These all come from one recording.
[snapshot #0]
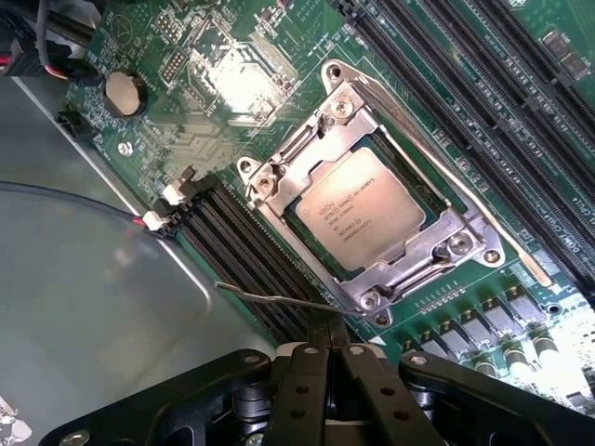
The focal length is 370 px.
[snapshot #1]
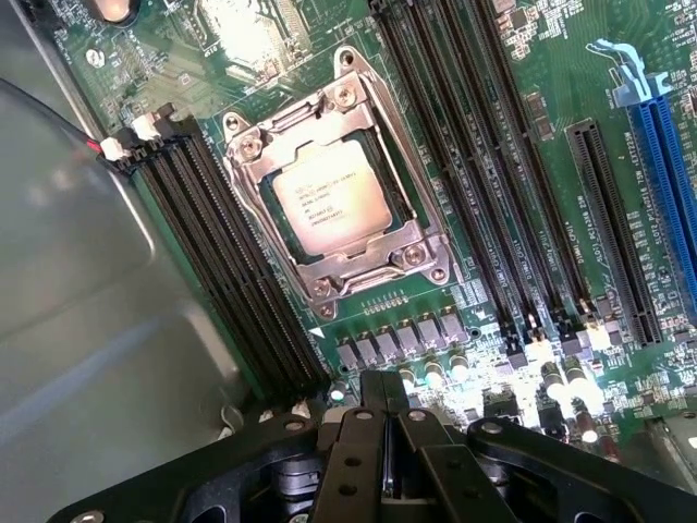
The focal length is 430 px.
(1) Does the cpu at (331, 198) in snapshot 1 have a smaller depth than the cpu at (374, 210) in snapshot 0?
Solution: No.
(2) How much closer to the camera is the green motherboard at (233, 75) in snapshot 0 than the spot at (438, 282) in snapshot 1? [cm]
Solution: 3 centimeters.
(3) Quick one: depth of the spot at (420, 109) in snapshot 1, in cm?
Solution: 16 centimeters.
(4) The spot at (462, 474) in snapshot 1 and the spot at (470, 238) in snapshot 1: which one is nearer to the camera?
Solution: The spot at (462, 474) in snapshot 1.
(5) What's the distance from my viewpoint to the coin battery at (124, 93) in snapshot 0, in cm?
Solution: 17 centimeters.
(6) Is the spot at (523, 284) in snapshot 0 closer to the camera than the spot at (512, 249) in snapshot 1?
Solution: Yes.
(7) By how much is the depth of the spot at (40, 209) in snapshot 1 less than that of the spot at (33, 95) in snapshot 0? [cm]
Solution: 3 centimeters.
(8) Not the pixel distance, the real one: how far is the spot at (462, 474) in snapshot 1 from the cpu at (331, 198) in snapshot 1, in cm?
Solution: 12 centimeters.
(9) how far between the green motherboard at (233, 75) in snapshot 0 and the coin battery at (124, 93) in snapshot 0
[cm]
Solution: 6 centimeters.
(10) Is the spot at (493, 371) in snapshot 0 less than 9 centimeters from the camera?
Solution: No.
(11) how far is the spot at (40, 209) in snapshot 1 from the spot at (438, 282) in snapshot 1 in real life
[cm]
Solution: 16 centimeters.
